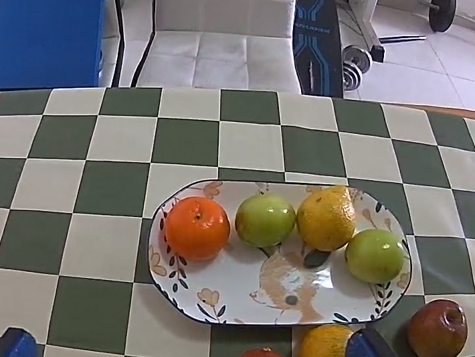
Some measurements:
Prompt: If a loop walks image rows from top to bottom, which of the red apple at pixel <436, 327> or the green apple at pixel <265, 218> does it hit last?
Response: the red apple

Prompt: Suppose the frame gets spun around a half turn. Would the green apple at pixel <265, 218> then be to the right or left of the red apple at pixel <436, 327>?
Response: right

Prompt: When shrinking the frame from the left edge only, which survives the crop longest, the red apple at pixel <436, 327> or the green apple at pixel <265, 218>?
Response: the red apple

